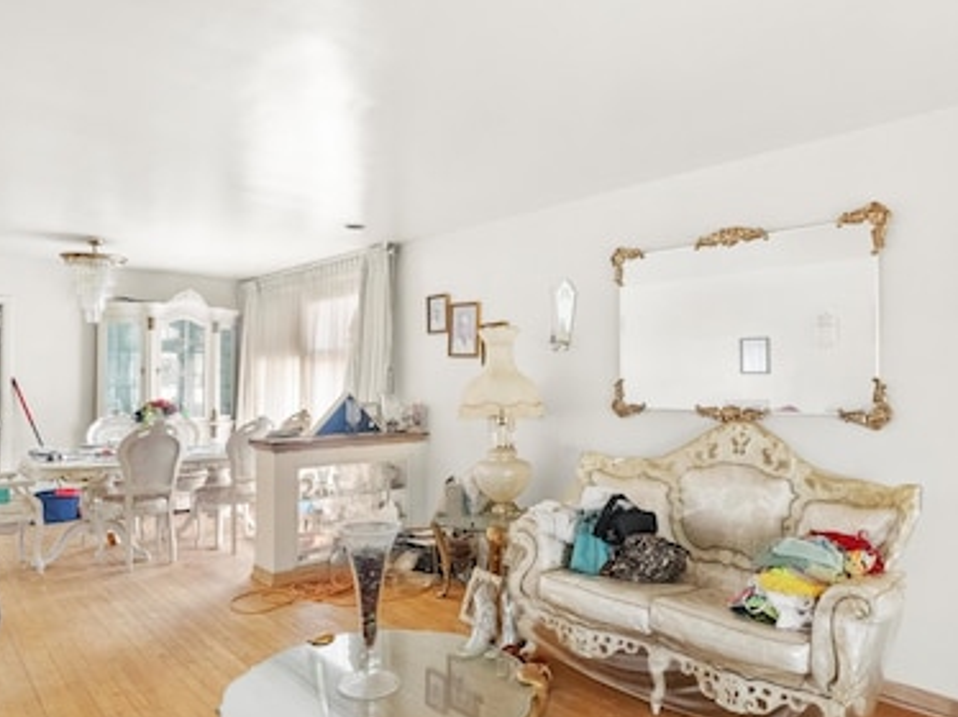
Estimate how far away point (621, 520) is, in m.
3.213
